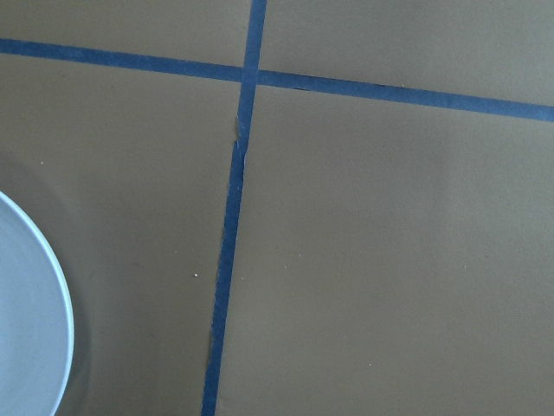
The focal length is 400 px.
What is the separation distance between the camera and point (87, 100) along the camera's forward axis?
27.5 cm

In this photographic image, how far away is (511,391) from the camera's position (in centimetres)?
28.6

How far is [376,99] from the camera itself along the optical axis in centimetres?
27.5

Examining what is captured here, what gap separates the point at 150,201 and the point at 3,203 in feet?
0.290

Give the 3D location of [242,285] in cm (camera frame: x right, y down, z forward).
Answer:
(-2.5, 5.6, 28.2)

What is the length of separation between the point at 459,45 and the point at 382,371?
0.233 m

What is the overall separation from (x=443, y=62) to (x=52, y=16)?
0.269 metres

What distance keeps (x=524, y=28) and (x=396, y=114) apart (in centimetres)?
10.5

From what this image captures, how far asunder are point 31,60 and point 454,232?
1.036 feet

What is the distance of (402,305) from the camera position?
0.283 metres

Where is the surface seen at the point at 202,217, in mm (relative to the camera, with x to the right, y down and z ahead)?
(-53, 8, 279)

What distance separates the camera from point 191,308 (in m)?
0.282

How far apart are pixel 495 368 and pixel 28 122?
0.371 meters

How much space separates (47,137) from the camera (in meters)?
0.276

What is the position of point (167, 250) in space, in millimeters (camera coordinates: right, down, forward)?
(-77, 31, 280)

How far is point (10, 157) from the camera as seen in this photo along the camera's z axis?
277mm

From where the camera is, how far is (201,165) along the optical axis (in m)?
0.277

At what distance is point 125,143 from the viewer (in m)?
0.276
